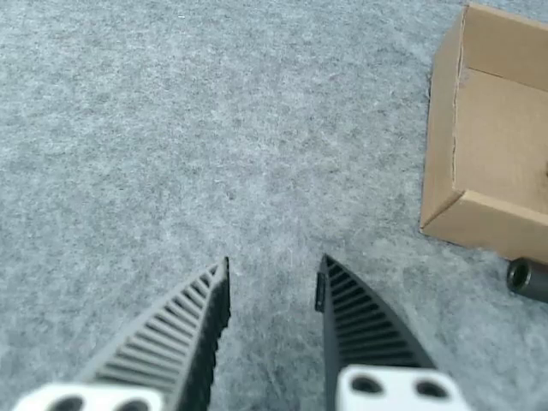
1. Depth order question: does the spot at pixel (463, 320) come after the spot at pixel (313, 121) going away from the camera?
No.
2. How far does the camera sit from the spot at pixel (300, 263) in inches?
Around 8.1 inches.
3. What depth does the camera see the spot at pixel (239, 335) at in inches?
Around 7.3 inches.
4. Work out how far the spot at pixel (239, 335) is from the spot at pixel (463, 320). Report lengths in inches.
Around 4.4 inches.
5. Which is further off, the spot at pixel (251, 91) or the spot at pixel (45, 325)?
The spot at pixel (251, 91).
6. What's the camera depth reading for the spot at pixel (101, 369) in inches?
Around 3.3 inches.
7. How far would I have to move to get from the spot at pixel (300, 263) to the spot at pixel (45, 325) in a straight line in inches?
Around 5.0 inches.
